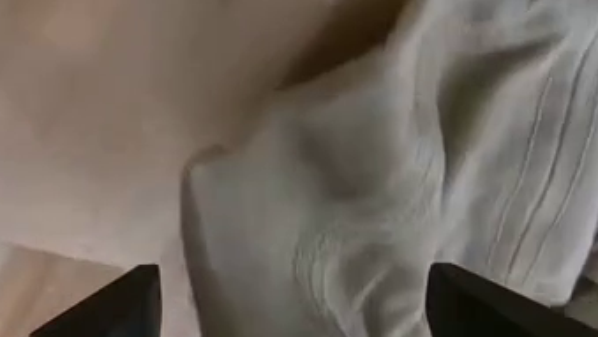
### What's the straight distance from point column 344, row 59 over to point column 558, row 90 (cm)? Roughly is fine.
They're about 4 centimetres apart.

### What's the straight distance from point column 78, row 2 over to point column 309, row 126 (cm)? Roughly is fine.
They're about 5 centimetres apart.

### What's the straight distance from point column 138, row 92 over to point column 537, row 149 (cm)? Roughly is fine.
They're about 9 centimetres apart.

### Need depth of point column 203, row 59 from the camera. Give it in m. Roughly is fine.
Around 0.11 metres.

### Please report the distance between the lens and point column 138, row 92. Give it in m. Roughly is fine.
About 0.11 metres.

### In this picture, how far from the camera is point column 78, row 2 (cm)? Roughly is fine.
That's 9 centimetres.

